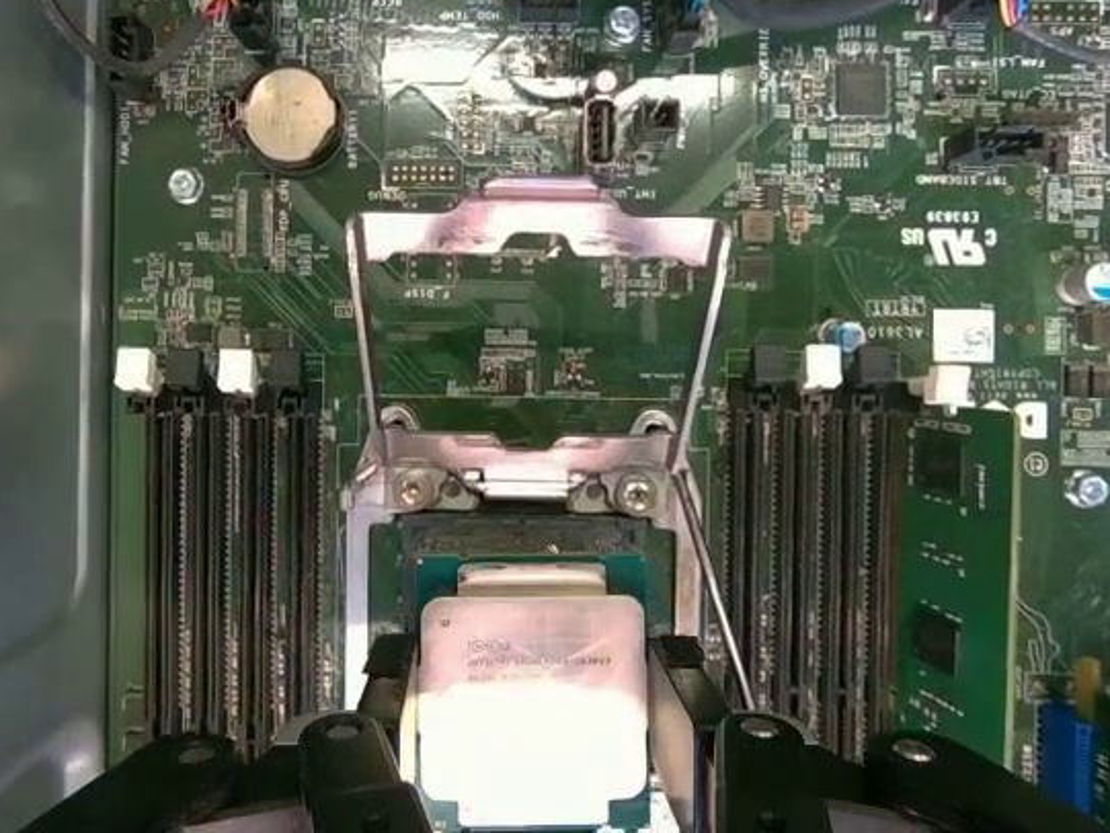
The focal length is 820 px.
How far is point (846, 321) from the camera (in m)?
0.17
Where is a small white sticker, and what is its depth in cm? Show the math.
Location: (963, 331)
Edges: (932, 336), (994, 336)
Size in pixels = 994 - 932 = 62 px
Physical size ≈ 1.3 cm
Distance = focal length · physical size / size in pixels = 820 · 1.3 / 62 = 17.2 cm
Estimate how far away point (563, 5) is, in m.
0.17
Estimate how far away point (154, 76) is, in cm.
17.7
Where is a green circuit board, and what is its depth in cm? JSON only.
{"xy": [912, 175], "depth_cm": 17.4}
